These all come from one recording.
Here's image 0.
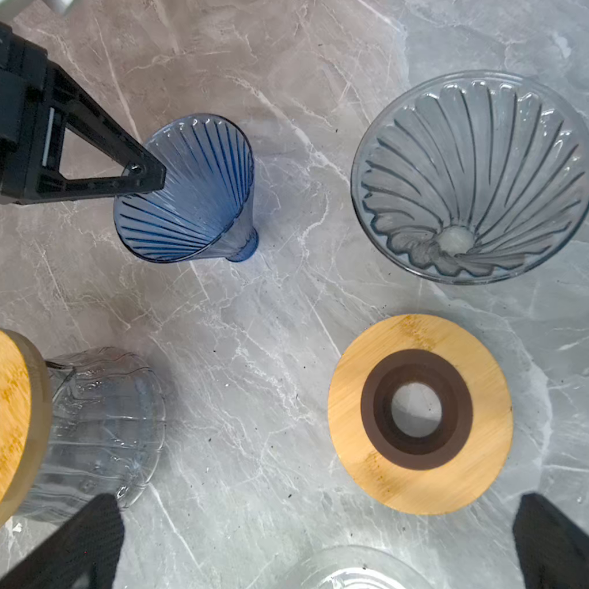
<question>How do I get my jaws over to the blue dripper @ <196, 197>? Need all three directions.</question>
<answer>8.9 centimeters left / 1.8 centimeters up / 21.9 centimeters forward</answer>
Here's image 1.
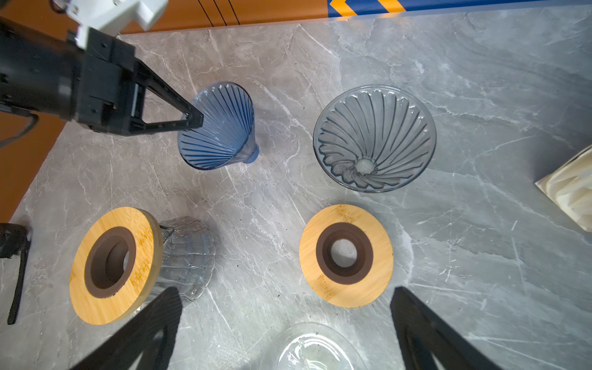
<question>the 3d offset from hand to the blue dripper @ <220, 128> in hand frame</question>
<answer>8.7 centimeters left / 2.0 centimeters up / 21.2 centimeters forward</answer>
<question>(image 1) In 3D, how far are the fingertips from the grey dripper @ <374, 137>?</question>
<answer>20.5 centimeters</answer>
